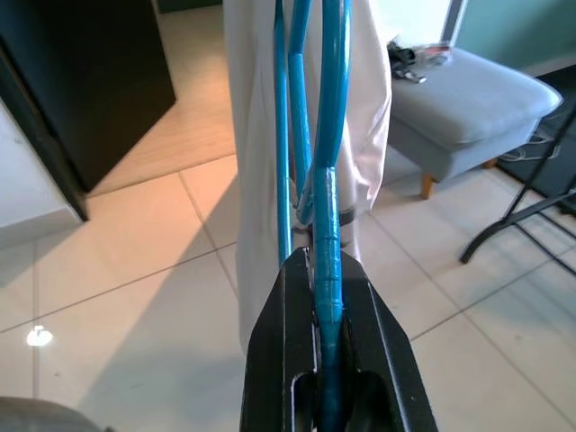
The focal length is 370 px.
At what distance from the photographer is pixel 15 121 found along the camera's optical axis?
97.5cm

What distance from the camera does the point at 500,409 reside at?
861 millimetres

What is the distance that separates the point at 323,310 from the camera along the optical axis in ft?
0.24

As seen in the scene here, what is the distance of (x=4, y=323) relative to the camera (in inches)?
38.83

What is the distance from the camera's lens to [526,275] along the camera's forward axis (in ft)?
3.59

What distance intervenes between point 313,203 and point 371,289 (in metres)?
0.02

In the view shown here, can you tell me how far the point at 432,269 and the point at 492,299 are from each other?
179mm

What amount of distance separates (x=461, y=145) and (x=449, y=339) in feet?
1.78

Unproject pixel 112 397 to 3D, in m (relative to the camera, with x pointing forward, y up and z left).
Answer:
(0.867, -0.443, 0.422)

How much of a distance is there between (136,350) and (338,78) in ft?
3.39

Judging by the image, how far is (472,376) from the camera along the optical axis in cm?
90.8

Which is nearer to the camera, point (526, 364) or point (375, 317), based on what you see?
point (375, 317)

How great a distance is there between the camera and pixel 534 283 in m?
1.07

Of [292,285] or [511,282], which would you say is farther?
[511,282]

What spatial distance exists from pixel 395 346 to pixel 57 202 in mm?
1329

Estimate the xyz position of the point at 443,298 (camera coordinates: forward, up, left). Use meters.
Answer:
(1.043, -0.247, -0.446)

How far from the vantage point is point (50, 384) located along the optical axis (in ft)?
2.90

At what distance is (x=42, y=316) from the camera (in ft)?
3.28

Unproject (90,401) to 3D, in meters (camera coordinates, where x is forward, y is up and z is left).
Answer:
(0.860, -0.450, 0.470)

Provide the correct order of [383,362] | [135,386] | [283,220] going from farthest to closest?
[135,386] > [283,220] > [383,362]

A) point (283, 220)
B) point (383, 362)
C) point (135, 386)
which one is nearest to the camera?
point (383, 362)

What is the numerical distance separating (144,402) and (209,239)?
19.58 inches

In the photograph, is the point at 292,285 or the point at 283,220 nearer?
the point at 292,285
